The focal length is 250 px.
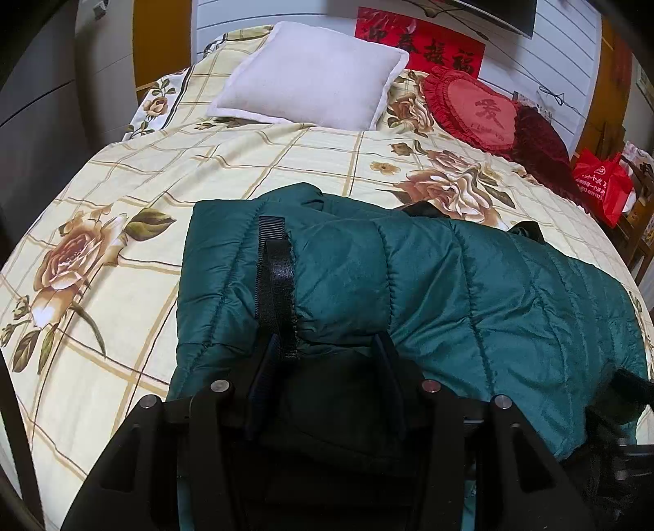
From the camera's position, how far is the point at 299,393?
0.312ft

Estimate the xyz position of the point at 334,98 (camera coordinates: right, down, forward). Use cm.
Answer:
(1.6, -38.3, 45.1)

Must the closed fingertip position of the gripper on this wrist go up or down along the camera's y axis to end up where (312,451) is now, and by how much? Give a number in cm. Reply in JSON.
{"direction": "down", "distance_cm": 3.0}

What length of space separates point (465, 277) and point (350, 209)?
0.107 m

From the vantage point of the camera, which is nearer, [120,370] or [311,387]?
[311,387]

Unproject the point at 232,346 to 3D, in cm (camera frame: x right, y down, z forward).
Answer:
(-4.2, 3.2, 10.2)

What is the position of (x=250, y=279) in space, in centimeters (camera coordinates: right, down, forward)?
(-3.7, 0.3, 11.9)

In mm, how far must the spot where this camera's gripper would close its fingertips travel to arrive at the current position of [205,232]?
92

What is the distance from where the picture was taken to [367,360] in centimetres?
10.4

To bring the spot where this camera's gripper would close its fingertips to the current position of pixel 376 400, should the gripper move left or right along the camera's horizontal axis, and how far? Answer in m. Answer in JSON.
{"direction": "right", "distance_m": 0.021}

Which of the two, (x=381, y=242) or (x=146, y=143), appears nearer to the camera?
(x=381, y=242)

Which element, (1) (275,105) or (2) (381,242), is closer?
(2) (381,242)

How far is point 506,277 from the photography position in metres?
0.109

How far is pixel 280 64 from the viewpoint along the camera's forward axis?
0.423m

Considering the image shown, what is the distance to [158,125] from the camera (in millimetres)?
505

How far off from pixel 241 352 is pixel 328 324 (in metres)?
0.040

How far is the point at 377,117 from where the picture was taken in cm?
50.9

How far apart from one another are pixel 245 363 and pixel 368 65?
0.664m

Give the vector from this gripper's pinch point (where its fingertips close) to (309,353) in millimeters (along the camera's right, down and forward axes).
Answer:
(-8, 0, -25)

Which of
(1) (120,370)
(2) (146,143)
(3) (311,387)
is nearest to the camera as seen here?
(3) (311,387)

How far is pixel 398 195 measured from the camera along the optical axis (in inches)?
11.17

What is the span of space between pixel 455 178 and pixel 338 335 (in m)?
0.365

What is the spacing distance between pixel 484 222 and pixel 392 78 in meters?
0.501

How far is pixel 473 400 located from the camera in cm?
6.6

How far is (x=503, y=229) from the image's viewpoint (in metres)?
0.274

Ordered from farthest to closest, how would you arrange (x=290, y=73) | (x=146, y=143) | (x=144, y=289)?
(x=290, y=73)
(x=146, y=143)
(x=144, y=289)

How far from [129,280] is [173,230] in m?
0.070
